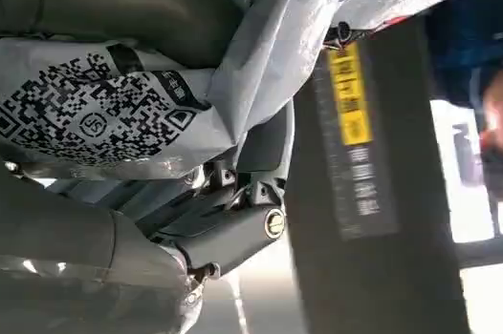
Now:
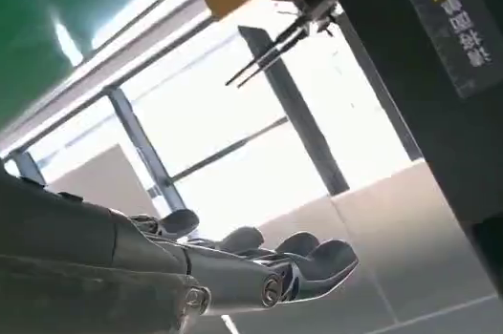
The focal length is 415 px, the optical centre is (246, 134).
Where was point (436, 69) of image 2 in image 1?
[330, 205]
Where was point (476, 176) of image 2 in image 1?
[336, 311]
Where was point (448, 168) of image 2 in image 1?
[314, 297]
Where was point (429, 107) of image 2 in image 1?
[314, 237]
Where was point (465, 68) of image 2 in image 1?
[353, 214]
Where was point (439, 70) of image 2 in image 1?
[332, 207]
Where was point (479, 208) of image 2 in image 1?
out of view
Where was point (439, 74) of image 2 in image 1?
[331, 211]
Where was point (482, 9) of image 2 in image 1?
[382, 167]
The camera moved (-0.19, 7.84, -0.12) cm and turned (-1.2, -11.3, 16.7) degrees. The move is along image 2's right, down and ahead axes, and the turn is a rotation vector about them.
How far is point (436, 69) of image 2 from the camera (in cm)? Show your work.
In image 1: (330, 205)
Lens distortion: small
Without the rotation = (330, 205) rotated by (1.2, 11.3, -16.7) degrees = (436, 159)
Parallax in y = 159 - 69 = 90 px
Pixels from centre = 159 - 134 = 25 px
Depth = (focal length · move down - pixels from centre · move ahead) / parallax = (415 · 7.84 - 25 · (-0.12)) / 90 = (3253.6 - (-3)) / 90 = 3256.6 / 90 = 36.2 cm
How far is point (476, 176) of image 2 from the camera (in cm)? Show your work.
In image 1: (336, 311)
Lens distortion: small
Without the rotation = (336, 311) rotated by (1.2, 11.3, -16.7) degrees = (475, 266)
Parallax in y = 266 - 176 = 90 px
Pixels from centre = 266 - 134 = 132 px
Depth = (focal length · move down - pixels from centre · move ahead) / parallax = (415 · 7.84 - 132 · (-0.12)) / 90 = (3253.6 - (-15.84)) / 90 = 3269.44 / 90 = 36.3 cm
